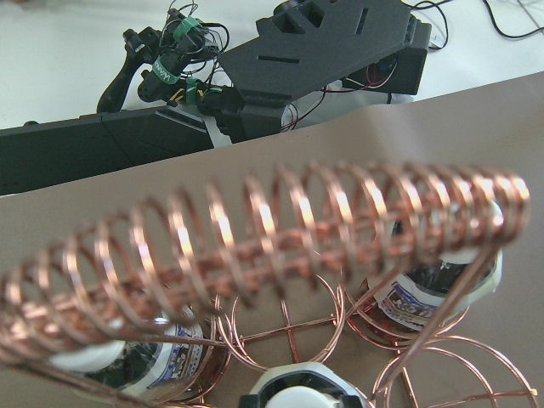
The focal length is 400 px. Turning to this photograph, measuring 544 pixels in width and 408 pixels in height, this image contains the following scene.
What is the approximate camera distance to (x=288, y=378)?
19.4 cm

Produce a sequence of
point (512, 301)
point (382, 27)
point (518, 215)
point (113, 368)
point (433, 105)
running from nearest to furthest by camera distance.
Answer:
point (518, 215) → point (113, 368) → point (512, 301) → point (433, 105) → point (382, 27)

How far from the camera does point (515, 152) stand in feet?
1.396

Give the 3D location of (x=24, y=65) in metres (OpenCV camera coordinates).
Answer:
(-0.462, -0.262, 0.733)

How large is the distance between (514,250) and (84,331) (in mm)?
407

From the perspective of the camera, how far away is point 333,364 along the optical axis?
1.152ft

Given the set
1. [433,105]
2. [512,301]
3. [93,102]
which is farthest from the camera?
[93,102]

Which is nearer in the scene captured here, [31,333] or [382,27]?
[31,333]

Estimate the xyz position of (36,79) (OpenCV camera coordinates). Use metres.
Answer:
(-0.426, -0.230, 0.713)

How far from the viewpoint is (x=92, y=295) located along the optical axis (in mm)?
75

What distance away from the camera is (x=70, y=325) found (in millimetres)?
74

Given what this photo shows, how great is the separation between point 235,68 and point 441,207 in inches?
18.37

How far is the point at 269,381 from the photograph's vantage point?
19.4cm

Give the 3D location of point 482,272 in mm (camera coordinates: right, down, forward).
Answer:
(46, 15, 87)

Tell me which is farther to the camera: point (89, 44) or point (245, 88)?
point (89, 44)

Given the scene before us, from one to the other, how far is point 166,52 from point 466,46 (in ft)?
1.555

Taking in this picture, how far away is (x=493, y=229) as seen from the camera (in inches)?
2.72

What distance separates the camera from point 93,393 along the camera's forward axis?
0.141 meters

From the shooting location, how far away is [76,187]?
1.512ft

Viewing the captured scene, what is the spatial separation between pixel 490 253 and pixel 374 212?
0.083ft

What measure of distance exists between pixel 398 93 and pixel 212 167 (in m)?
0.319

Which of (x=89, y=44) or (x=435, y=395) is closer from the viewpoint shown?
(x=435, y=395)
